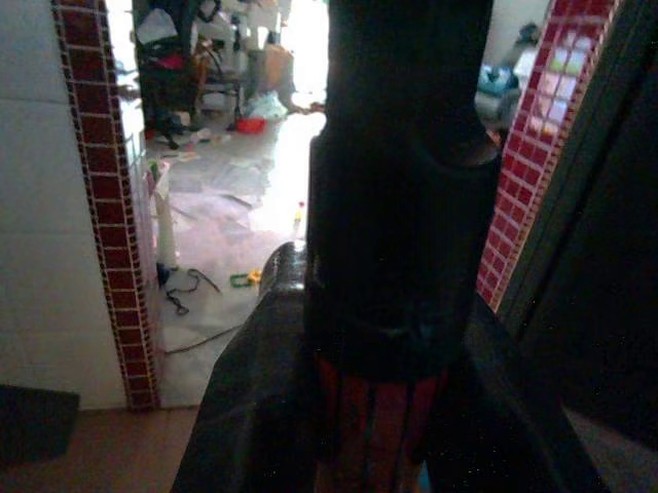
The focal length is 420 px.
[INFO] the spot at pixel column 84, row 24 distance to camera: 0.576 m
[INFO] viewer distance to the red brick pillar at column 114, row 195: 0.707 m
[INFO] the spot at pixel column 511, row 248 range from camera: 1.042 m
